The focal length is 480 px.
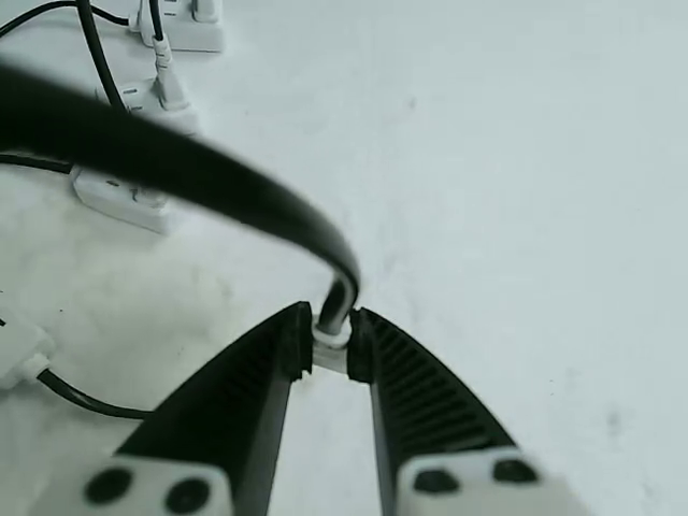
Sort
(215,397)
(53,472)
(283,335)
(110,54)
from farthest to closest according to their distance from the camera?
(110,54) → (53,472) → (283,335) → (215,397)

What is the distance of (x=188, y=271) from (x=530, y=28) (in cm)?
30.0

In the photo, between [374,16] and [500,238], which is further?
[374,16]

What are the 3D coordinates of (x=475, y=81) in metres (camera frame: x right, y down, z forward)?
(0.080, -0.119, 0.326)

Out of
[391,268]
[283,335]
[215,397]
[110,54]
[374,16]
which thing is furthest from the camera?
[374,16]

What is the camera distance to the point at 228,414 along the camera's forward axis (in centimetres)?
9.2

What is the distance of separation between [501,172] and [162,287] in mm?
203

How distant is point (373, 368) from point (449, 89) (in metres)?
0.252

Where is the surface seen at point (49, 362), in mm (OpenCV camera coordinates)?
(-132, 45, 210)

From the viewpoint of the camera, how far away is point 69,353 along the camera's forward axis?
213 millimetres

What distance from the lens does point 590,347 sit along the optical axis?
0.837 feet

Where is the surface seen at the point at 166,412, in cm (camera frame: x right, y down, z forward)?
(-3.6, 2.9, 9.1)

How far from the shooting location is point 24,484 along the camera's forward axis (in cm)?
18.9

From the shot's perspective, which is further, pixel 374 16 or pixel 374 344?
pixel 374 16

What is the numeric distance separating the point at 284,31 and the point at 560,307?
242mm

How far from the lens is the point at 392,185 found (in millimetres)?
279

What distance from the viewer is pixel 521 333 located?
9.92 inches

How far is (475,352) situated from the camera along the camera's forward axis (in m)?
0.244

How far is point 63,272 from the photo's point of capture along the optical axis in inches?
8.97

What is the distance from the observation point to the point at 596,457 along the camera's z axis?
0.231 m

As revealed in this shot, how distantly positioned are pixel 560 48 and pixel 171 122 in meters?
0.277

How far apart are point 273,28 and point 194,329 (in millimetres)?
207

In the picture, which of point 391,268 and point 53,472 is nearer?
point 53,472
